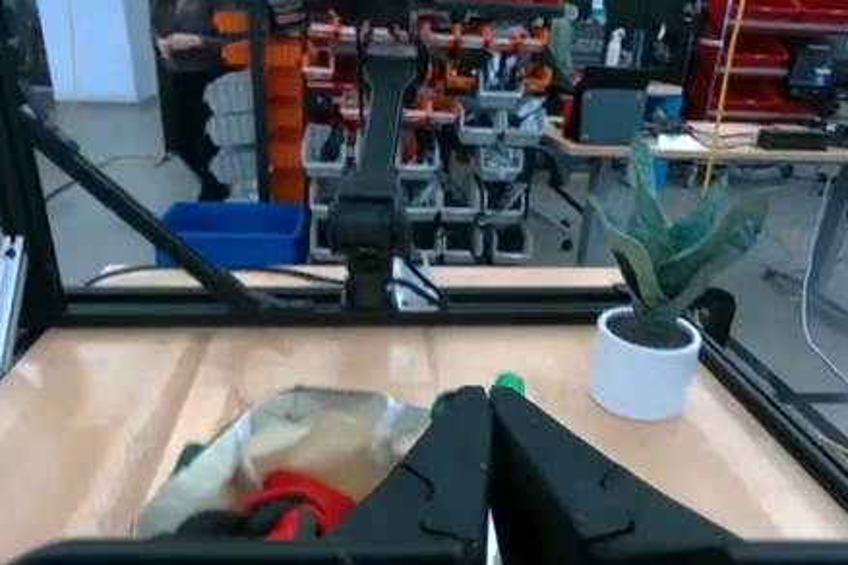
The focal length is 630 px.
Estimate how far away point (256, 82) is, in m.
2.538
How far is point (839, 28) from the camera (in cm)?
426.9
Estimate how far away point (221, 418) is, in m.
0.563
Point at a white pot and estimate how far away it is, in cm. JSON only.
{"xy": [639, 376], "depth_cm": 56.9}
